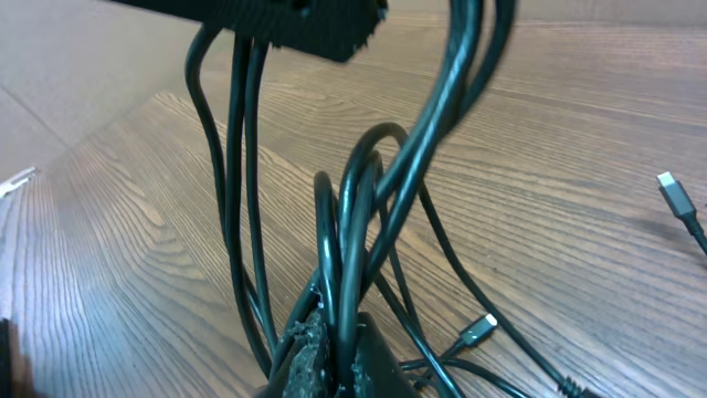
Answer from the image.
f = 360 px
Comparing point column 595, row 233 with point column 149, row 370, the object at greater depth is point column 149, row 370.
Seen from the camera, point column 516, row 262 lies at a depth of 10.7 inches.
The Euclidean distance from point column 621, row 274 to point column 595, row 233 measures 1.4 inches.
From the look of it, point column 601, row 302 is 9.3 inches from the camera.
From the lens, point column 144, row 48 is about 30.2 inches away.
Point column 99, row 196 appears at a camera distance of 22.3 inches.
Point column 621, row 274 sits 9.6 inches from the camera.
The actual distance between point column 516, row 262 and point column 99, row 196 is close to 23.9 inches.
